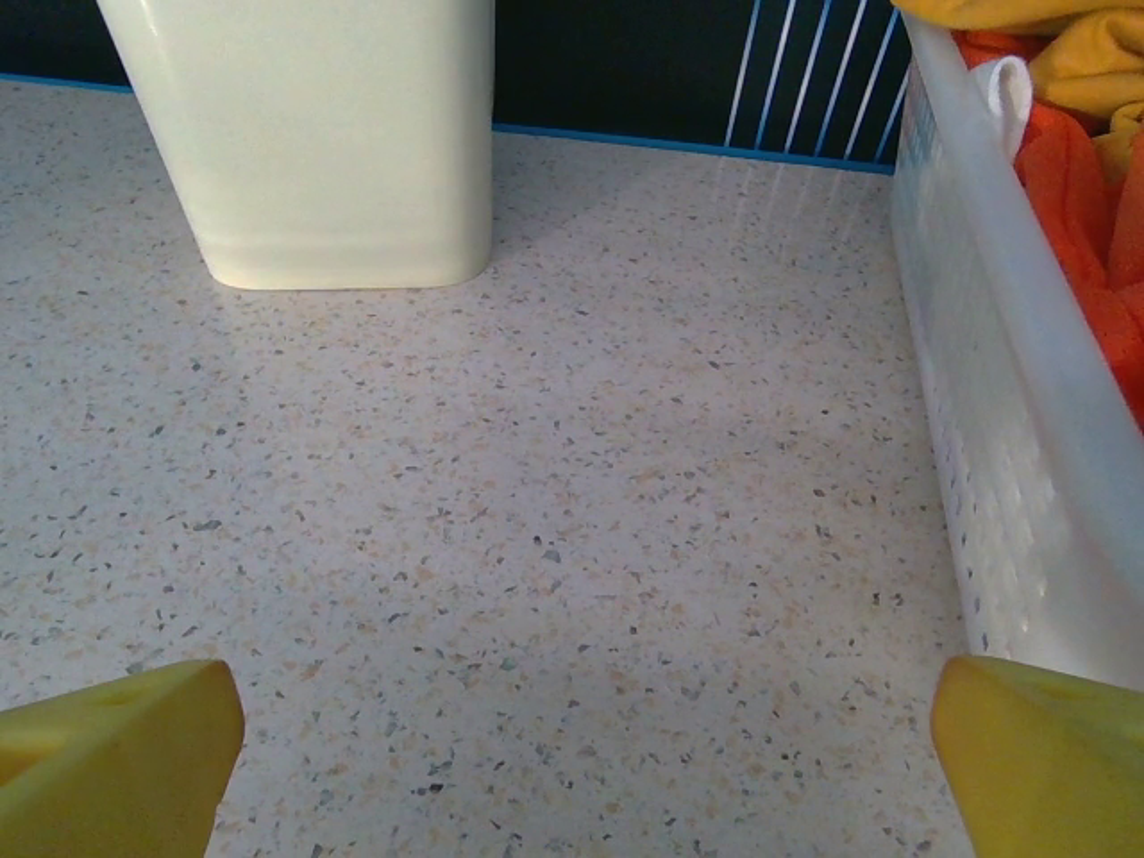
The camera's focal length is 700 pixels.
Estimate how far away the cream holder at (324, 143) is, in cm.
24.2
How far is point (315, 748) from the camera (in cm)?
16.3
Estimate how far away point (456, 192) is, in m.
0.262
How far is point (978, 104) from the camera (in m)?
0.178
